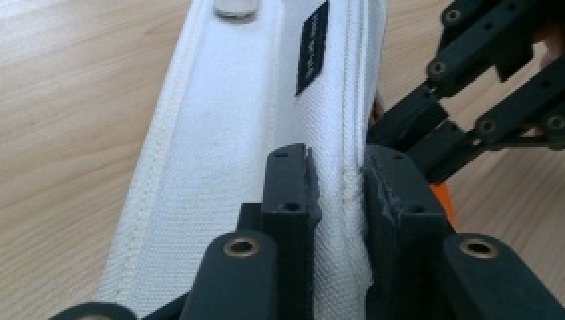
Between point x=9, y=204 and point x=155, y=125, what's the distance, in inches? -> 2.7
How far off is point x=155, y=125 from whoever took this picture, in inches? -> 8.3
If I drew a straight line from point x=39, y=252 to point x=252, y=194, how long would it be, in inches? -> 3.4
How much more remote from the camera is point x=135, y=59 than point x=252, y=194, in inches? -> 2.4
